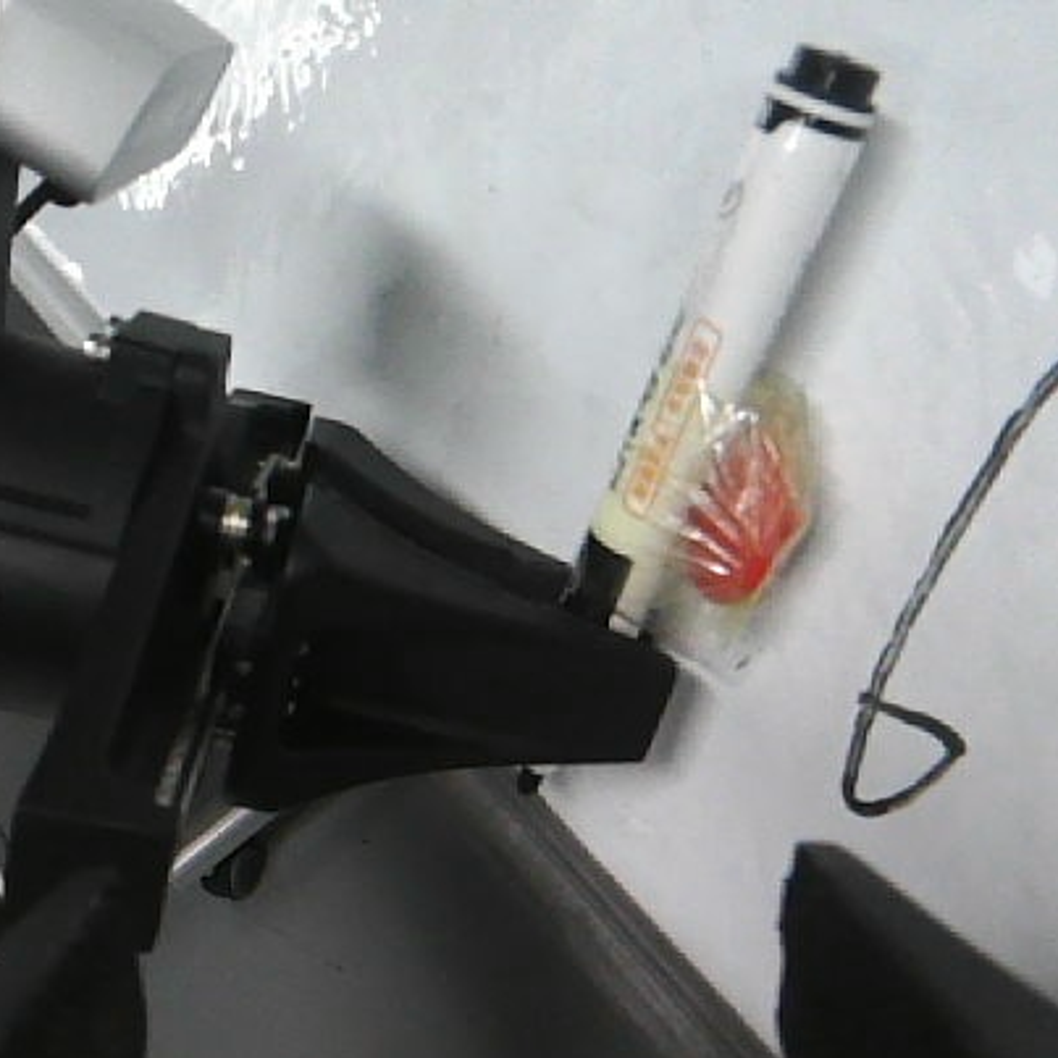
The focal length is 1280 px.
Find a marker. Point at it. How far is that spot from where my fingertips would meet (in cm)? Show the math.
Where the fingertips would meet: pixel (464, 951), depth ≈ 11.7 cm
Marker: pixel (817, 116), depth ≈ 19.5 cm
Forward = object depth − fingertip depth = 19.5 − 11.7 = 7.8 cm
Right of the fingertips ≈ 5.4 cm
Down from the fingertips ≈ -10.5 cm
Distance = √(forward² + right² + down²) = √(7.8² + 5.4² + (-10.5)²) = 14.2 cm
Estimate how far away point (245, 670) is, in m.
0.209
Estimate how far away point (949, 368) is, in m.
0.197
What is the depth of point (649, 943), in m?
0.254
